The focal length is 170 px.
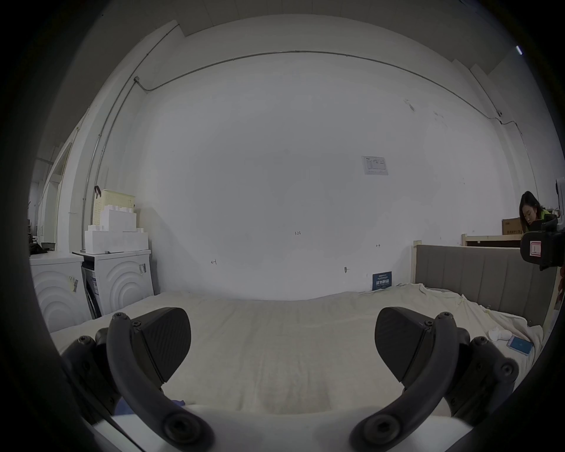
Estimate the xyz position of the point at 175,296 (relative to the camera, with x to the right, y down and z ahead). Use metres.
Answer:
(-0.811, 0.527, 1.024)

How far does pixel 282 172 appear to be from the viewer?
1202mm

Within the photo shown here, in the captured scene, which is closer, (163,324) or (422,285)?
(163,324)

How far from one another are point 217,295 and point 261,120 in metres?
1.482

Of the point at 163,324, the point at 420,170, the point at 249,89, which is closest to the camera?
the point at 163,324

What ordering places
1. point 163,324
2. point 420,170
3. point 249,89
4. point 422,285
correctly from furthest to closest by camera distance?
point 249,89 > point 420,170 > point 422,285 > point 163,324

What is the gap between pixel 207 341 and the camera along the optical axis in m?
0.535

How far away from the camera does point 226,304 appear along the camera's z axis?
983 mm

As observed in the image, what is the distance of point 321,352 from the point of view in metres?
0.485

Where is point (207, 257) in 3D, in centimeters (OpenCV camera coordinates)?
(-58.3, 23.7, 119.9)

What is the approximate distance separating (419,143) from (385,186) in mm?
740

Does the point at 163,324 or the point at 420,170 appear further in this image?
the point at 420,170

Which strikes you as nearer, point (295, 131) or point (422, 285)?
point (422, 285)

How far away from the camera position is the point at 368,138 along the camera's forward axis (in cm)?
118.5

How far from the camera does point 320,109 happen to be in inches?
47.96

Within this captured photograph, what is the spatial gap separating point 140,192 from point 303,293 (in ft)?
5.925

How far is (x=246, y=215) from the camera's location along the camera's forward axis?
3.936 feet

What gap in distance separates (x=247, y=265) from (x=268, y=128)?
111.3cm

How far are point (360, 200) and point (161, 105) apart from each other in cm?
246.7

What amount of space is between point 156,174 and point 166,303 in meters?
1.192

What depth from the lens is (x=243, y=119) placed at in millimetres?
1245

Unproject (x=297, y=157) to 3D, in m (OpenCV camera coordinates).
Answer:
(0.114, -0.530, 1.203)

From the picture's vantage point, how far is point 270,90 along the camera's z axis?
4.111 feet
